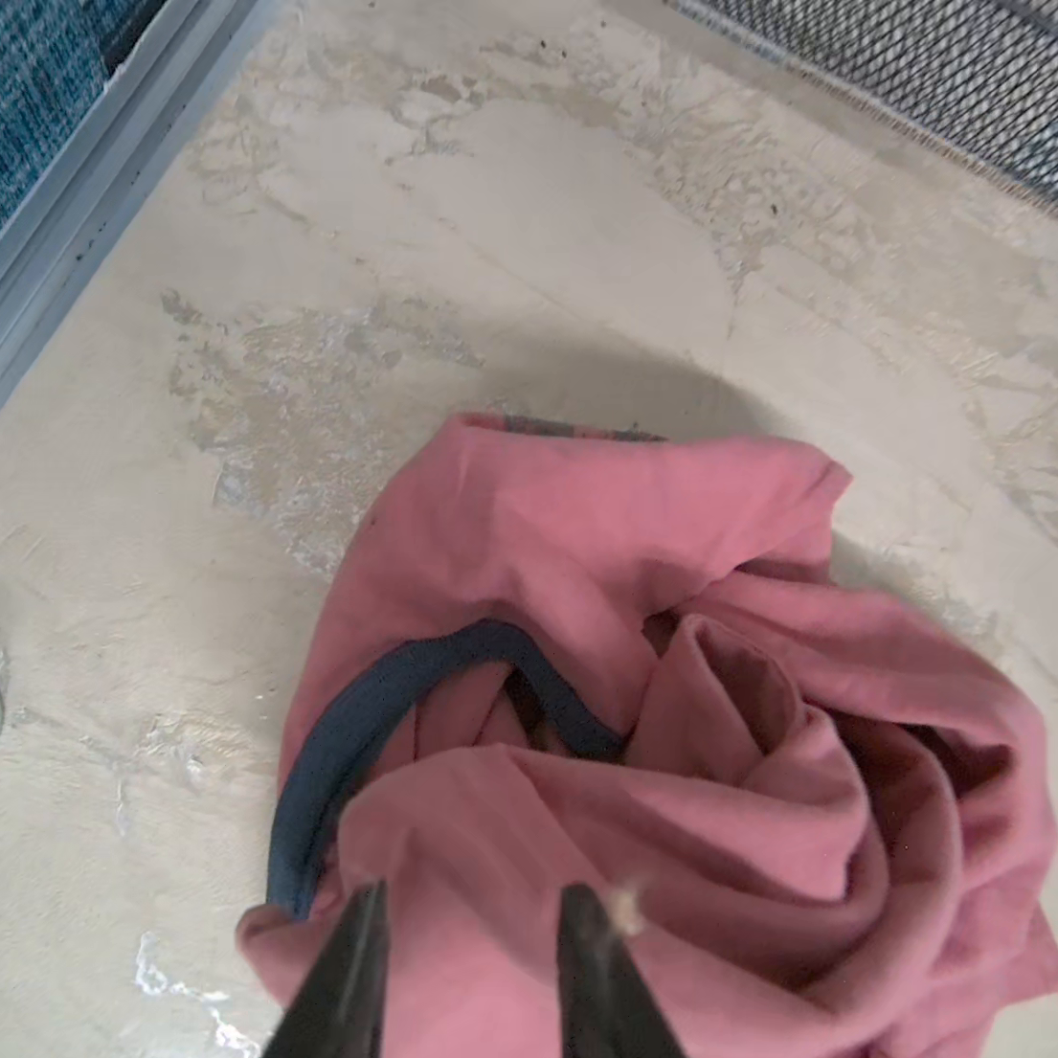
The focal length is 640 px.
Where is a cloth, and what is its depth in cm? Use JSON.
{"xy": [818, 827], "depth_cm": 16.2}
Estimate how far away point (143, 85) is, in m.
0.33
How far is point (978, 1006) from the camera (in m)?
0.21
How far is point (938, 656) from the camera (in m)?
0.22
